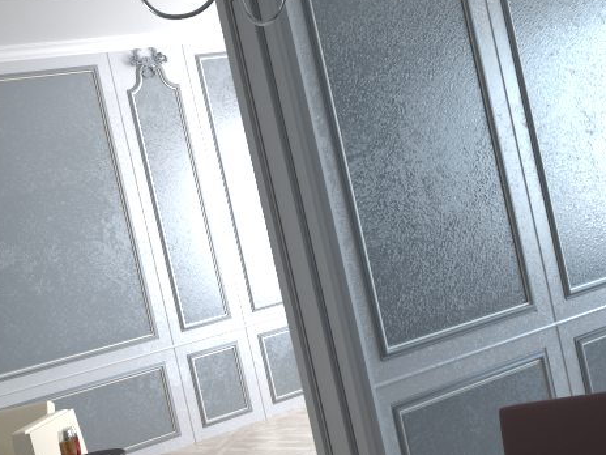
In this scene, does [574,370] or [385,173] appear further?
[574,370]

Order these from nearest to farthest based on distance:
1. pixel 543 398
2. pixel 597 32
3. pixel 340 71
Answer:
1. pixel 340 71
2. pixel 543 398
3. pixel 597 32

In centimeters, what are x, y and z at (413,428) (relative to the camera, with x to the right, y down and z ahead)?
(39, 71, 410)

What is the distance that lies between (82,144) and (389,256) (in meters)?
3.86

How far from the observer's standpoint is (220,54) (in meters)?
8.22

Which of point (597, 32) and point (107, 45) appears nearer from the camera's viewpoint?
point (597, 32)

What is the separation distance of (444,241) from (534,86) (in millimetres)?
847

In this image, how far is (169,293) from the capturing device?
25.4 feet

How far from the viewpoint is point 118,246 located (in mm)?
7572

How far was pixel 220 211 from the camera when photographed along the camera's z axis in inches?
318

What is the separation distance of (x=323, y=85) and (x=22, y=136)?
3714 mm

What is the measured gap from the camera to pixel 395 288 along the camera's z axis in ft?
13.5

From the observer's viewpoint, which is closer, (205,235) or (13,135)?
(13,135)

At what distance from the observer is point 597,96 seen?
4929mm

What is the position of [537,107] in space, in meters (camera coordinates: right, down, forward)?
(0.95, -0.48, 4.70)

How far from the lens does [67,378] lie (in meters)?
7.24

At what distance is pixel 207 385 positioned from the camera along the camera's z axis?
7.83 m

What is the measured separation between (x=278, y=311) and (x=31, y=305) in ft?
6.08

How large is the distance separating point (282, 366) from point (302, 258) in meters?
4.21

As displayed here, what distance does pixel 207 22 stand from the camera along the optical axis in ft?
26.0

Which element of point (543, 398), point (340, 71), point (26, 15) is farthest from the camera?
point (26, 15)

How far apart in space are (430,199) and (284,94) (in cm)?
70

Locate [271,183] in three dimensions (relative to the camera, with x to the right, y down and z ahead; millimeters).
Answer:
(-114, -156, 4151)
